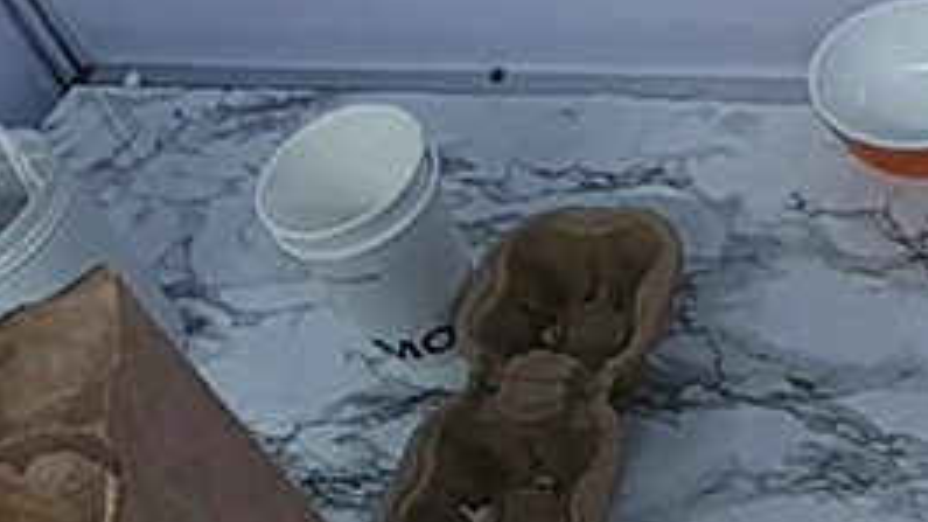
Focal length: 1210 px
- Suppose the gripper picks items starting from the bottom of the frame and working up. Which of the brown pulp cup carrier or the lidless white cup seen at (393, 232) does it pick first?
[A] the brown pulp cup carrier
[B] the lidless white cup
- A
- If the photo were rotated 90 degrees clockwise, which would be further right: the brown pulp cup carrier or the lidless white cup?
[A] the brown pulp cup carrier
[B] the lidless white cup
- B
